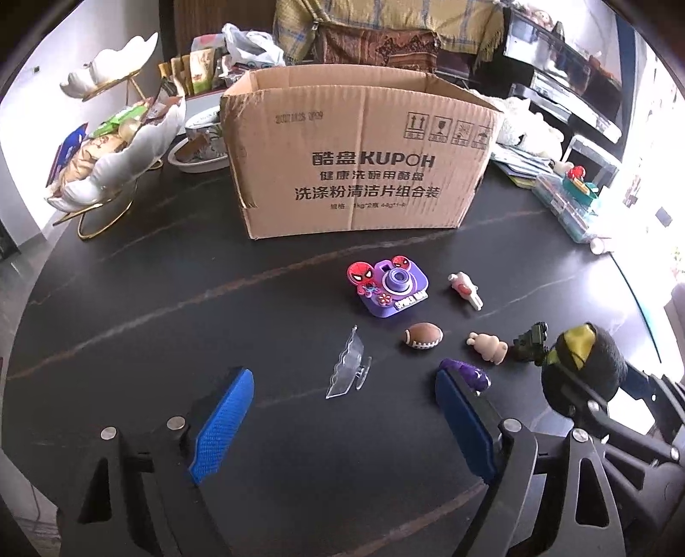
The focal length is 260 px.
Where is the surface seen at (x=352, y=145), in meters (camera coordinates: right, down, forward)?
(0.007, -0.120, 0.182)

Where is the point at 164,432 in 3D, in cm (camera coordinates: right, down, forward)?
(-5.8, 4.4, 6.3)

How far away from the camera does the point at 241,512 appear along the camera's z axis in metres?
0.126

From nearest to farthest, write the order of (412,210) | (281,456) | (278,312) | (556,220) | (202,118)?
1. (281,456)
2. (278,312)
3. (412,210)
4. (556,220)
5. (202,118)

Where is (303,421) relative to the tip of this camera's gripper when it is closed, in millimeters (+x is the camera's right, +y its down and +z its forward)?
(-27, 51, 38)

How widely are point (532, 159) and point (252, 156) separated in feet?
1.755

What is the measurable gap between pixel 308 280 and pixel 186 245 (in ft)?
0.499

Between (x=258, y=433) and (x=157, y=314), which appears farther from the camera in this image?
(x=157, y=314)

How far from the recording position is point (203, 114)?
14.11 inches

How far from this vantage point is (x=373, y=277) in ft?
0.706

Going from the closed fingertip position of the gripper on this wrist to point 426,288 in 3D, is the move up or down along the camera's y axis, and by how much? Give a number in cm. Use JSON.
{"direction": "up", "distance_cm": 4.2}

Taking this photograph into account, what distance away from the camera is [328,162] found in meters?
0.194

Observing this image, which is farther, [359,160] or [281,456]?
[359,160]

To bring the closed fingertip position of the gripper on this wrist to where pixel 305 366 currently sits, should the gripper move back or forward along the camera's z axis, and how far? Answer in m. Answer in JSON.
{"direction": "forward", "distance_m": 0.061}

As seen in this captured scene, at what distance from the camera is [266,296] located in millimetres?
223

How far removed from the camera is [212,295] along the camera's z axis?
0.222m

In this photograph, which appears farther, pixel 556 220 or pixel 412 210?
pixel 556 220

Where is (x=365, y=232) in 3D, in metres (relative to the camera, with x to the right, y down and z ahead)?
(0.024, -0.069, 0.271)

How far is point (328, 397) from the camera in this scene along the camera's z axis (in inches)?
7.05

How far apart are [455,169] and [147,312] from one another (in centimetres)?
32.6

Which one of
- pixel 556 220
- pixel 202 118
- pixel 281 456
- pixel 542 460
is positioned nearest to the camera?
pixel 542 460

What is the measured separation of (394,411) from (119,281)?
1.044 ft

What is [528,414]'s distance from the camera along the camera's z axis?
168mm

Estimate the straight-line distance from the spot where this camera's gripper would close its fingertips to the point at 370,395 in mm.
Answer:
65

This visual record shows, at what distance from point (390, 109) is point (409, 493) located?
274 millimetres

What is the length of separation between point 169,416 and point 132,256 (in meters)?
0.209

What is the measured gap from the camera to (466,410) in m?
0.083
